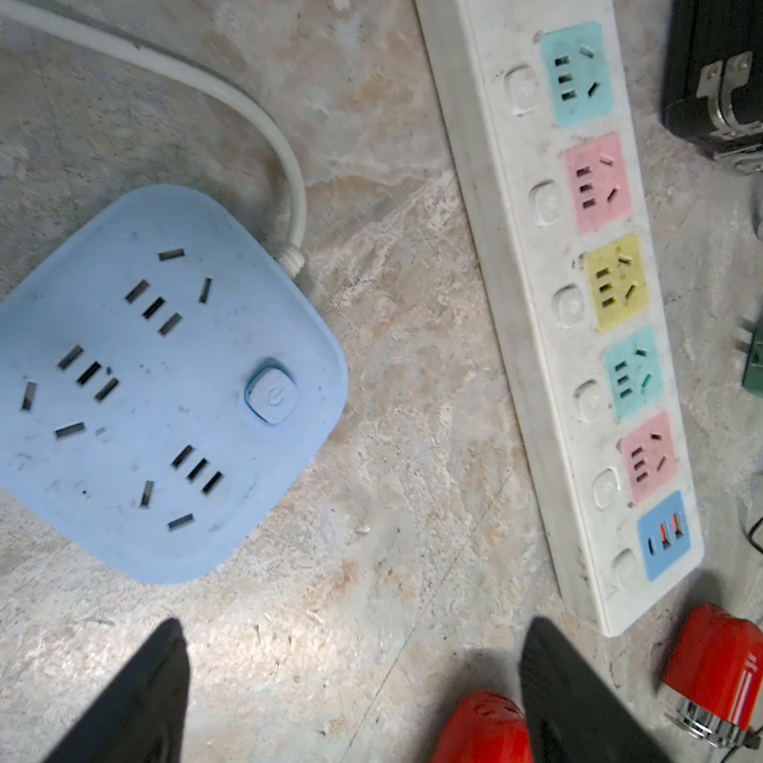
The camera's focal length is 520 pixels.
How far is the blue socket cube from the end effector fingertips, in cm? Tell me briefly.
roughly 9.4 cm
